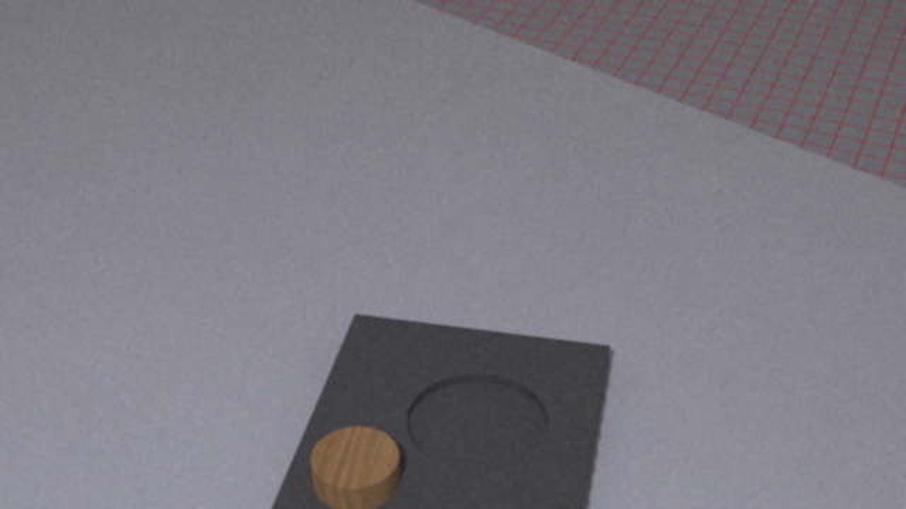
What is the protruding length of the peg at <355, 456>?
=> 8 mm.
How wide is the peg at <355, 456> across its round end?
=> 23 mm.
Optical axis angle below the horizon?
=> 36°.
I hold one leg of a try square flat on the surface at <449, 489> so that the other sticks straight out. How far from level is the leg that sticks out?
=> 90°.
